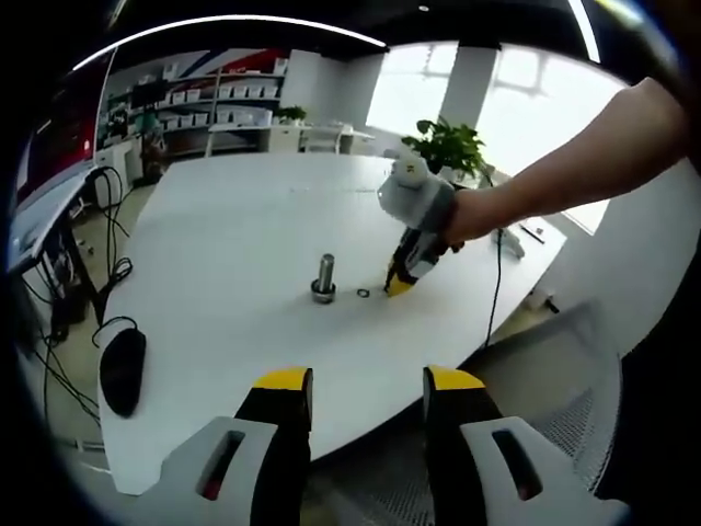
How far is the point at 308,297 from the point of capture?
12.47 inches

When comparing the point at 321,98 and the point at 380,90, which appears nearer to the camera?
the point at 380,90

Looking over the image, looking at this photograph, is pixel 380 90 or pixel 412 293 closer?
pixel 412 293

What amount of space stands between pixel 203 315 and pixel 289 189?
0.484 m

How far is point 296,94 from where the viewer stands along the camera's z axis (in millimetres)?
3990

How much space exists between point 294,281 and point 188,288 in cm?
16.7

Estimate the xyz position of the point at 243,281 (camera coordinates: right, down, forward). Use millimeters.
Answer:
(-180, 21, 309)

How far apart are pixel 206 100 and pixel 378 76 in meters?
3.638

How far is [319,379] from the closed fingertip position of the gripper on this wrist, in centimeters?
13.1

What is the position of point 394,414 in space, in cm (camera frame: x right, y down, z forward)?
(3.1, 15.6, 20.7)

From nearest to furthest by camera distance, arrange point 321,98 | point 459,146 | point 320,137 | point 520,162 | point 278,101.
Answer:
1. point 459,146
2. point 520,162
3. point 320,137
4. point 278,101
5. point 321,98

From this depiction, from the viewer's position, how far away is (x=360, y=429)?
188 millimetres

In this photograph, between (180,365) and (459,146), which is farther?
(459,146)

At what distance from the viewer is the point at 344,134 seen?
295.1cm

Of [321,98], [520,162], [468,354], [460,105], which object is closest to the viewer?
[468,354]

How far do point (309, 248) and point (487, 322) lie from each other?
0.345 m

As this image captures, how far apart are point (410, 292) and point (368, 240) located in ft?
0.519

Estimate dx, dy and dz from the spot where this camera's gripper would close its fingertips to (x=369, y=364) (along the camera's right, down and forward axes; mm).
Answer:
(8, 63, 129)

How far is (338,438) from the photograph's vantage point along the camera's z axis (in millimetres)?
175

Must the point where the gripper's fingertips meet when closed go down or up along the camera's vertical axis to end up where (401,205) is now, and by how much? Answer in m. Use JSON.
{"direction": "up", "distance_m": 0.117}

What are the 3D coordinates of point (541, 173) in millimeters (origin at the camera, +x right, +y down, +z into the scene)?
(209, -110, 200)

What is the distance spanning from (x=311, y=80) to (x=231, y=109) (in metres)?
1.908

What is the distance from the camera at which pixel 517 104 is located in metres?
1.747

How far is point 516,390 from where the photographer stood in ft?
0.882

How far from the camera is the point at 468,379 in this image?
0.284 ft

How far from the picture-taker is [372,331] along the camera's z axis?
29.5 cm

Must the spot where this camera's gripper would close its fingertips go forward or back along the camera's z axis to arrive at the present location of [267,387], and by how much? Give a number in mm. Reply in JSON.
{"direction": "back", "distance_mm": 44}
